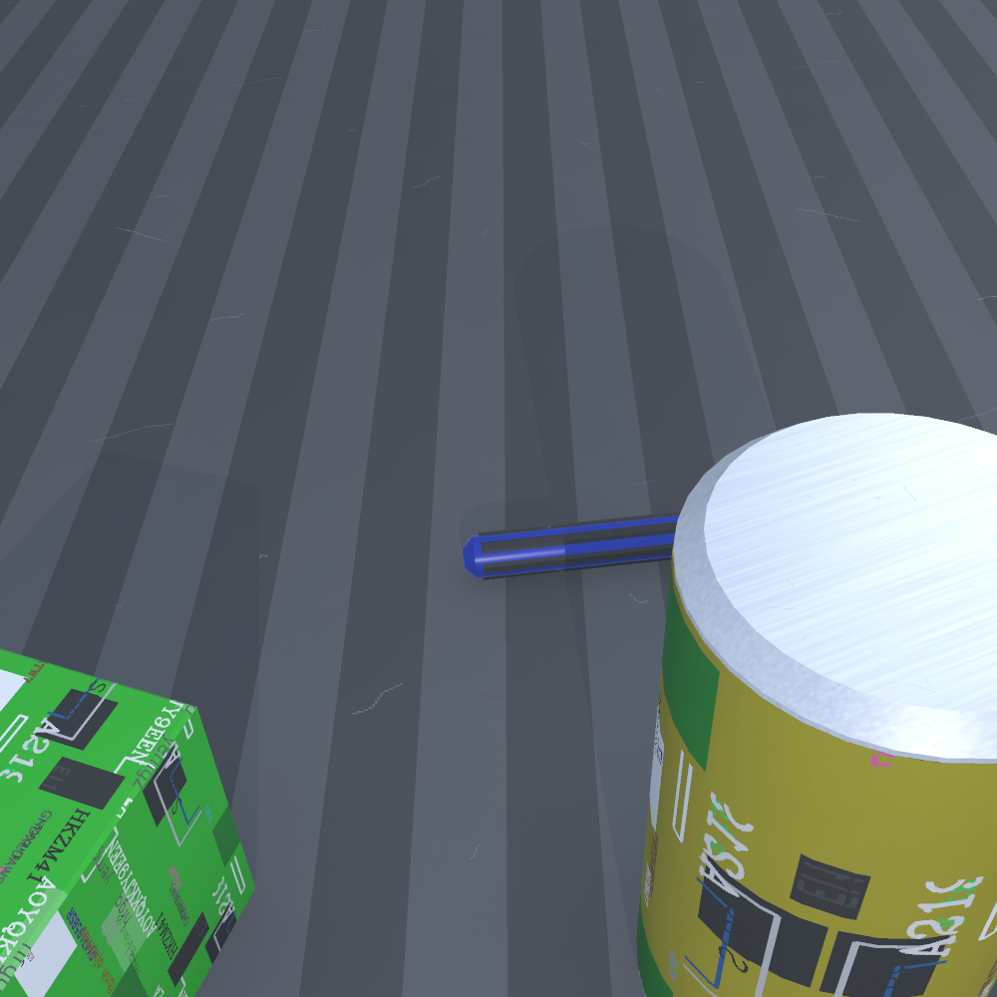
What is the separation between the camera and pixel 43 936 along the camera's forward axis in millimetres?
187

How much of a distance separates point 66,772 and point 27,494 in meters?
0.18

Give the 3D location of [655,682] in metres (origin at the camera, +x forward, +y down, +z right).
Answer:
(0.302, 0.047, 0.040)

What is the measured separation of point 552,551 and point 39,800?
0.16 meters

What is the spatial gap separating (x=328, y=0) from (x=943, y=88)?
337mm

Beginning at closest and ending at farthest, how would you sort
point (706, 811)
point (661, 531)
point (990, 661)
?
point (990, 661) → point (706, 811) → point (661, 531)

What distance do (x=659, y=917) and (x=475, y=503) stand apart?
0.535ft

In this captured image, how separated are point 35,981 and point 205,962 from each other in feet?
0.20

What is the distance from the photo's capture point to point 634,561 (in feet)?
1.08

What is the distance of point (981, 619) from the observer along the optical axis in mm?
153

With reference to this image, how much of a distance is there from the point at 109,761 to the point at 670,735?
0.326 feet

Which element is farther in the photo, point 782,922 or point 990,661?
point 782,922

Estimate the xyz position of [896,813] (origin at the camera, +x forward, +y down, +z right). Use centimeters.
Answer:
(15.1, 4.0, 5.1)

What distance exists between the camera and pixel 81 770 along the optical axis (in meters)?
0.21

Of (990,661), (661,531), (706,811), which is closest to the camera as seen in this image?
(990,661)

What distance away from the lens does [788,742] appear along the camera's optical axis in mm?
152

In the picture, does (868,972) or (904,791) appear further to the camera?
(868,972)

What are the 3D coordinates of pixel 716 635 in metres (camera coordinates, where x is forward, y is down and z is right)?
(0.157, 0.018, 0.029)

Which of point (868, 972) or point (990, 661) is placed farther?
point (868, 972)

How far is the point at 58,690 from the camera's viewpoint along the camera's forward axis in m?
0.22

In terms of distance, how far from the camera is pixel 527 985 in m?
0.24

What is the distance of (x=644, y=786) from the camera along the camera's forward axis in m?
0.28

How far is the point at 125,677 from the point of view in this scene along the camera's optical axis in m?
0.31
